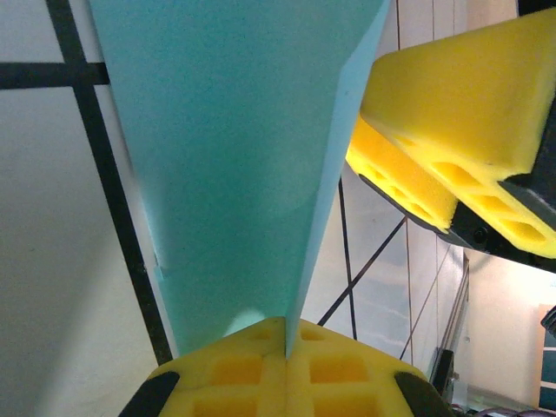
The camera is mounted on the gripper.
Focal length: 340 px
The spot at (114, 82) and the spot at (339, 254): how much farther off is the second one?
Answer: The additional distance from the camera to the spot at (339, 254), beyond the spot at (114, 82), is 9.0 cm.
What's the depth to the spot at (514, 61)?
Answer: Along the camera's viewing axis, the spot at (514, 61) is 6.7 cm out.
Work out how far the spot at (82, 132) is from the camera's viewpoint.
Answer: The distance from the camera to the spot at (82, 132) is 6.2 cm.
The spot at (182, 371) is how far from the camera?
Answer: The spot at (182, 371) is at a depth of 6.5 cm.
